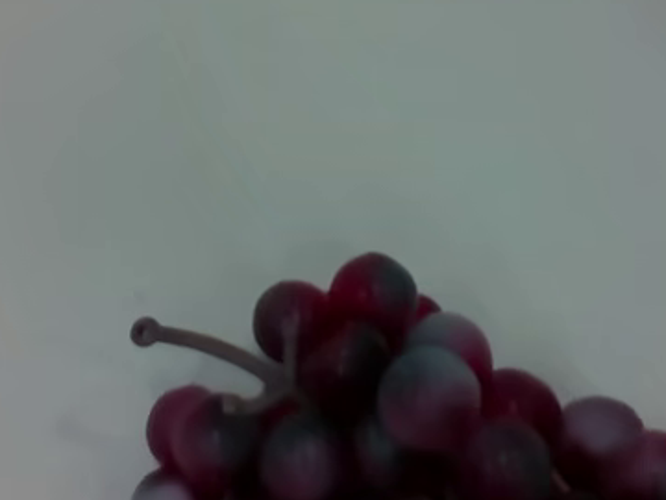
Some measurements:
I'd like the distance from the camera to the grape at (428, 482).
Answer: 0.206 m
How far from the grape at (428, 482) is the spot at pixel (304, 175)?
Answer: 0.099 m
The spot at pixel (465, 482) from the spot at pixel (309, 56), distance?
Answer: 0.137 m
How far does the spot at pixel (448, 84) lie from the point of view of this shot?
Answer: 0.291 m
Depth ordering question: the spot at pixel (304, 175) in front of the spot at pixel (509, 410) relative to the camera?
Answer: No
Does the spot at pixel (309, 56) appear closer to the camera than the spot at pixel (465, 482) in this picture?
Answer: No
Camera distance of the spot at pixel (119, 28)?
Answer: 0.300 m
